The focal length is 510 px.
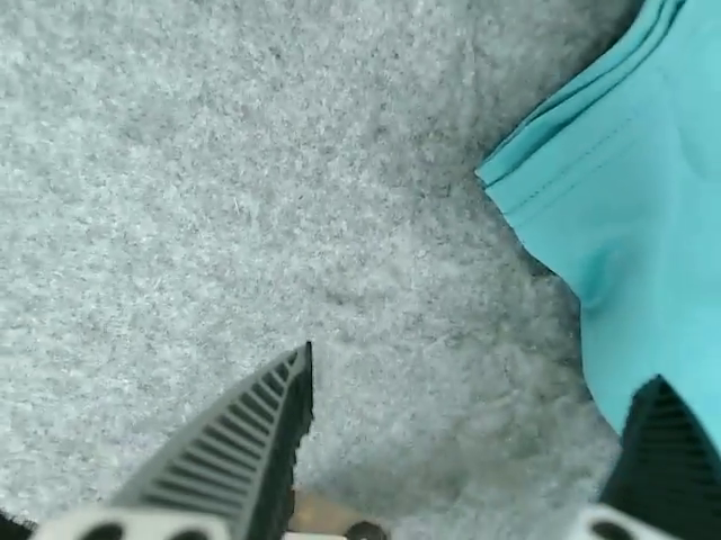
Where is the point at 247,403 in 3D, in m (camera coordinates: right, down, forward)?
(-0.021, 0.028, 0.104)

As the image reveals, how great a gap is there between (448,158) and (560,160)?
0.113 feet

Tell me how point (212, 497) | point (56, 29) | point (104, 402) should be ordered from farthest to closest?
point (104, 402), point (56, 29), point (212, 497)

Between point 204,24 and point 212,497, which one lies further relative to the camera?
point 204,24

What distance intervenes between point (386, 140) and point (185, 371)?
0.373 feet

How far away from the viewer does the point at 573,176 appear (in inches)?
6.50

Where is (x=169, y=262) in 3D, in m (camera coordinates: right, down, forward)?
(-0.061, -0.002, 0.175)

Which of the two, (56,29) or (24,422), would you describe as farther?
(24,422)

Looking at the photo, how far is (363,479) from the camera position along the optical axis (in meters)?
0.23

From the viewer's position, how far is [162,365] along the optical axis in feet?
0.63

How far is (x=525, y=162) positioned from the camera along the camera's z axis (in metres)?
0.16

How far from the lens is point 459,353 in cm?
20.3

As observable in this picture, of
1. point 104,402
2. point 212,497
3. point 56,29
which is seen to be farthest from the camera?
point 104,402

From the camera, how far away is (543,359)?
20.9 cm

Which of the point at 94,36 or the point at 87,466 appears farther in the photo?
the point at 87,466

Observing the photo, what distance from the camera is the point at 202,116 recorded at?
157 mm

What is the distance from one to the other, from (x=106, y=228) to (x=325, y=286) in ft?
0.25

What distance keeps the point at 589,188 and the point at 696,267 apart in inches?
2.19

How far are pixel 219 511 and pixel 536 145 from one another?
0.451 feet

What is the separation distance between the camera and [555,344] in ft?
0.68

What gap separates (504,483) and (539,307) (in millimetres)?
93

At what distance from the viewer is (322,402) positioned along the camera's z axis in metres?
0.21

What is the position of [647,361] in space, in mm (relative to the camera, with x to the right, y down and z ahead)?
(116, 37, 200)
